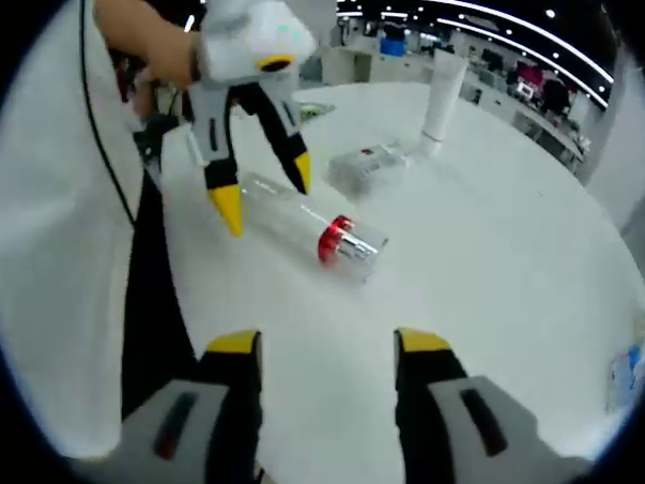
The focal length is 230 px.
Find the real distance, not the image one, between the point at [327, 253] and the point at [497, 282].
roughly 189 mm

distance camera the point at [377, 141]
roughly 357 mm

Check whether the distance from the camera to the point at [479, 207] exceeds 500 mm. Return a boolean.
false

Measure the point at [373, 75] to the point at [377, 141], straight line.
roughly 2877 mm

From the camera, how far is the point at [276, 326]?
roughly 168 mm

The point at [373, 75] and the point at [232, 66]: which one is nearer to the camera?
the point at [232, 66]

